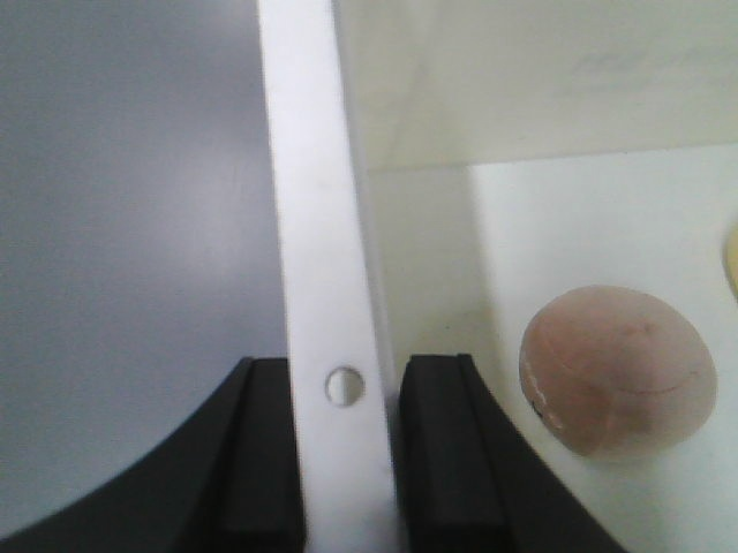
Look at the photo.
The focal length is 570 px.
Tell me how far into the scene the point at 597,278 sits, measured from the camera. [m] Approximately 0.328 m.
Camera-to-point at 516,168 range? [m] Approximately 0.351 m.
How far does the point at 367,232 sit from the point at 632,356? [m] Approximately 0.203 m.
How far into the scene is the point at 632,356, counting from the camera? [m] Approximately 0.253 m.
